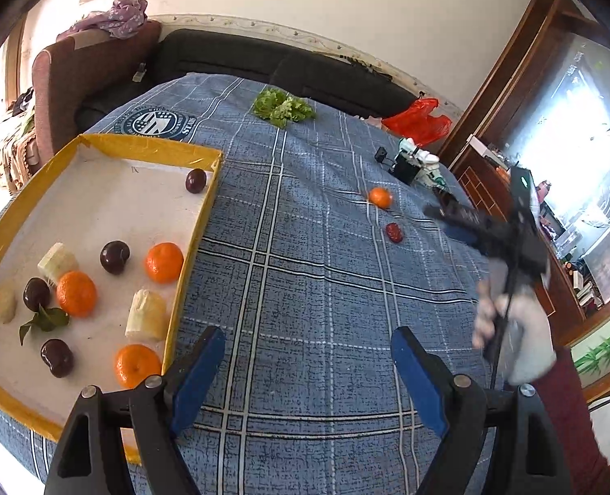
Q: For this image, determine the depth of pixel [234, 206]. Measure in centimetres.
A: 28.3 cm
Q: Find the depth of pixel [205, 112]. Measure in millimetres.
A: 418 mm
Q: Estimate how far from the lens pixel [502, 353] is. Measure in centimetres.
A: 17.2 cm
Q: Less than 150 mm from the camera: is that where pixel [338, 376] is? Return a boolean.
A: False
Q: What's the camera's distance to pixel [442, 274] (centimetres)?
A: 33.4 cm
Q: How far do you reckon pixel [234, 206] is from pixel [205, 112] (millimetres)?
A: 283 mm
